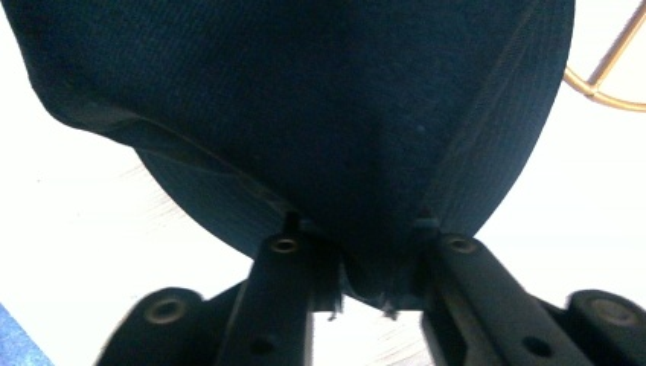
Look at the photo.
Input: What's the range from the camera to the spot at pixel (614, 28), in mm?
Output: 186
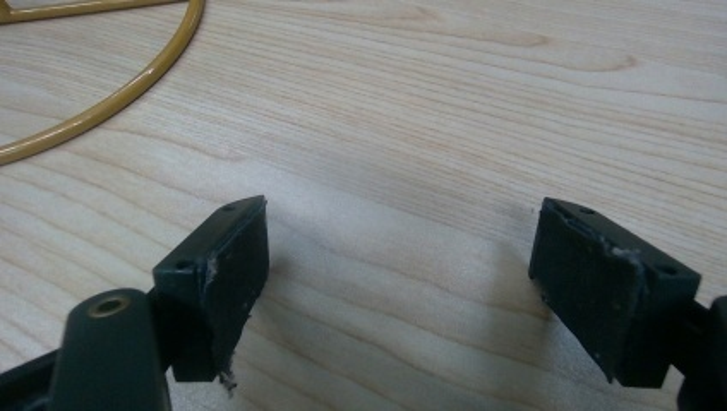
Input: What's the range from the camera to the spot at pixel (47, 98), in mm?
Output: 159
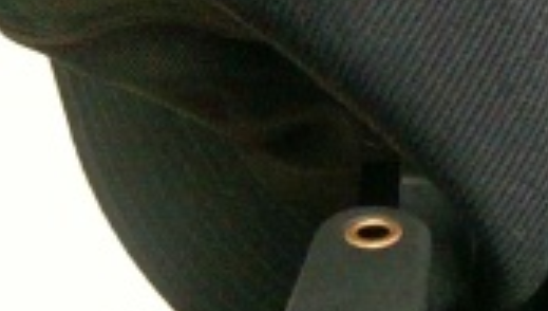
Input: What's the range from the camera to the spot at pixel (58, 303), in mm?
Output: 442
